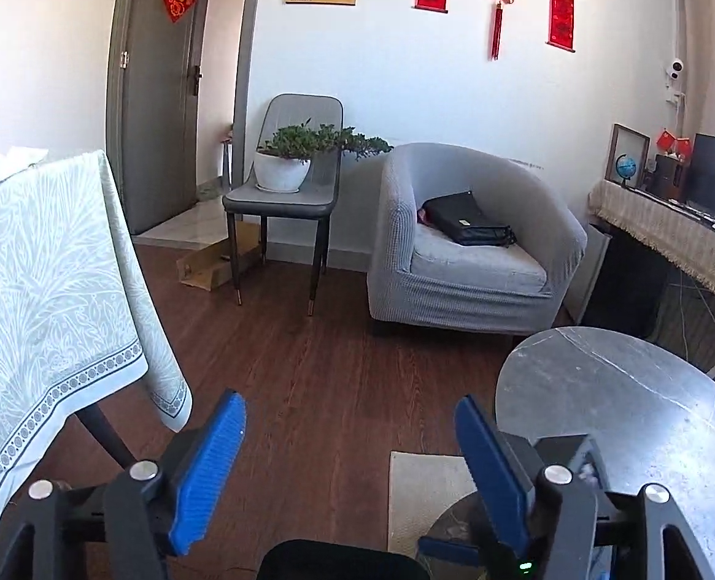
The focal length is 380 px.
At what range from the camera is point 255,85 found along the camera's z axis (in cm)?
151.6

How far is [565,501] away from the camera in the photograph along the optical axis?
0.068 meters

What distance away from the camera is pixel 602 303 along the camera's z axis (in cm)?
151.7

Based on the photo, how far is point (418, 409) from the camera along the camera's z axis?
105.1 centimetres

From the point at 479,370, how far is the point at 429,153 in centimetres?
88.4

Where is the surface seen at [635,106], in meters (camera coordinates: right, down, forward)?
(1.404, -0.929, 1.344)

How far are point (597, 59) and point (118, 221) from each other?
1988 mm

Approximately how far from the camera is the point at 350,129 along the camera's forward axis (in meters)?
1.406

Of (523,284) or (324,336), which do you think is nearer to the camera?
(523,284)

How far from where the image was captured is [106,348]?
371mm

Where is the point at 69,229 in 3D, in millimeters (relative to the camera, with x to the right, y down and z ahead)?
(-301, -66, 307)

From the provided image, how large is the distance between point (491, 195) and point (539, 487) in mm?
1552

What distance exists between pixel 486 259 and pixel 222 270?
1078mm

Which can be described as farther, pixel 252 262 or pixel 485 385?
pixel 252 262

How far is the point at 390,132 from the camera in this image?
157.2 cm

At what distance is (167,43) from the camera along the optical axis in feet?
5.905

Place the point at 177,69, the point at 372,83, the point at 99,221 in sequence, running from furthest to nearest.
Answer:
the point at 177,69, the point at 372,83, the point at 99,221

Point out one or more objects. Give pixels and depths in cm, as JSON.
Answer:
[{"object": "round grey table", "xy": [657, 433], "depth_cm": 30.5}, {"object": "armchair", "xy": [473, 249], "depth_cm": 124.9}]
